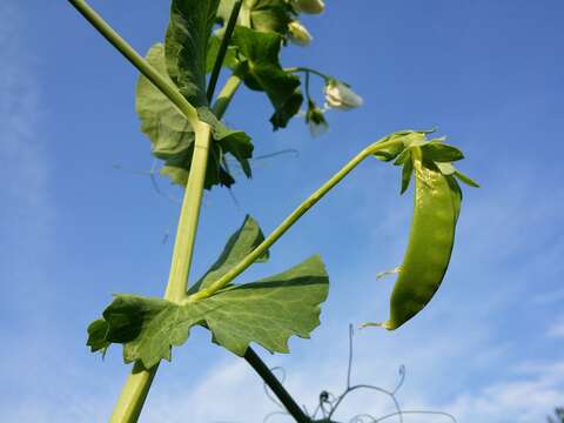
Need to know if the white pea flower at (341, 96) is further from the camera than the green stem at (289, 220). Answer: Yep.
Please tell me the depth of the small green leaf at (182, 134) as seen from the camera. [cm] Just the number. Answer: 49.0
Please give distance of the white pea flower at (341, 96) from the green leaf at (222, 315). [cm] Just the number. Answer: 26.1
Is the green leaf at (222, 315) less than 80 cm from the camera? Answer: Yep.
